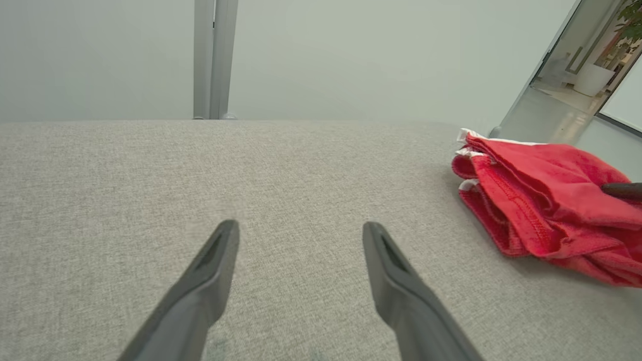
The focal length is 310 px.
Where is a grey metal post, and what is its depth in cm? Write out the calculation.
Location: (215, 57)
Edges: (193, 57), (232, 58)
Apparent size = sqrt((232 - 193)**2 + (58 - 57)**2) = 39 px
True size ~ 7.1 cm
Depth = focal length * true size / apparent size = 310 * 7.1 / 39 = 56.4 cm
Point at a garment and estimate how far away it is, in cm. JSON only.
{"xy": [553, 206], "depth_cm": 22.3}
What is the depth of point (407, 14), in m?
0.683
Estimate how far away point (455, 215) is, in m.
0.269
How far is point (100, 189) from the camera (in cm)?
20.1
